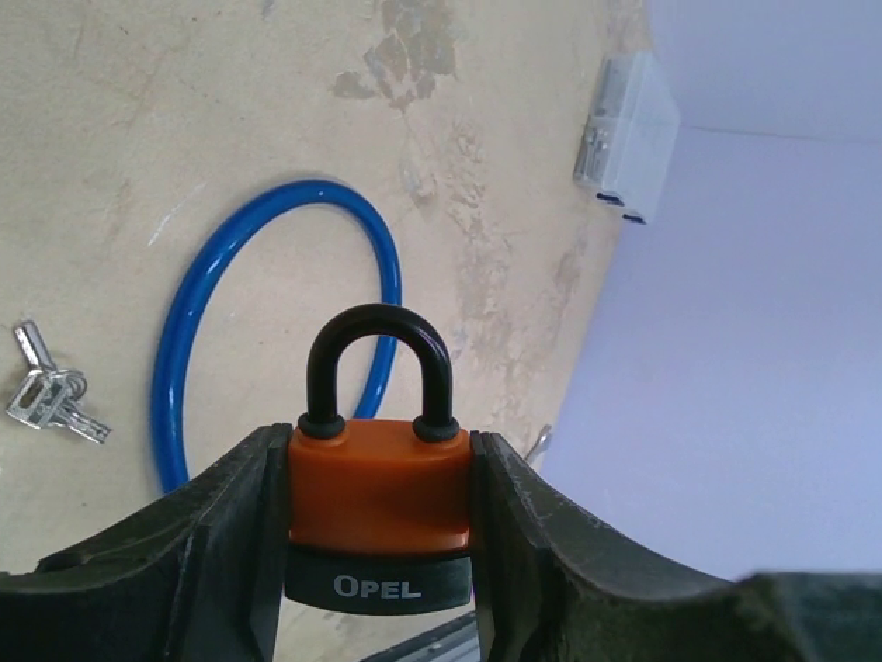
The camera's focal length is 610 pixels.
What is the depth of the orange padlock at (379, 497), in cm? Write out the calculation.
True span: about 7.2 cm
Opposite edges: (378, 615), (381, 304)
Span in the image = sqrt((381 - 378)^2 + (615 - 304)^2) = 311 px
Depth = focal length * true span / span in the image = 610 * 7.2 / 311 = 14.1 cm
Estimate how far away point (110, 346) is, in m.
0.241
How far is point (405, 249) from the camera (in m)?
0.397
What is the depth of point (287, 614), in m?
0.398
